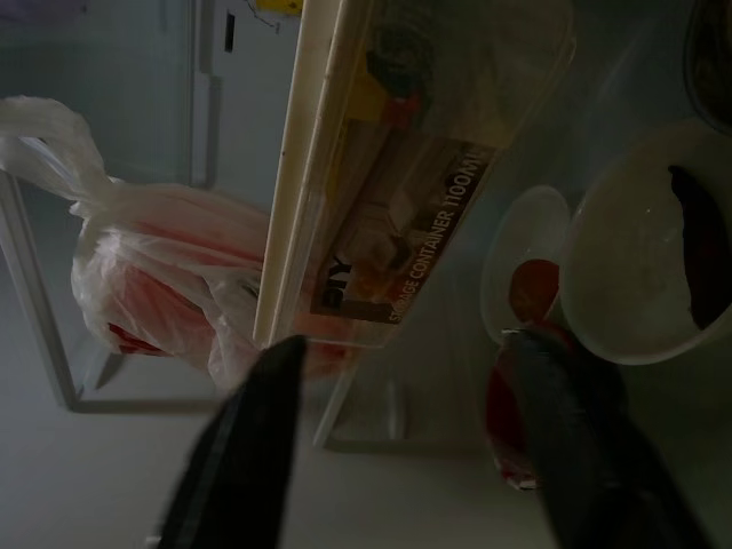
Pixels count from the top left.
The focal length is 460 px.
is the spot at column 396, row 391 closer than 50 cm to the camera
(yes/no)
Yes.
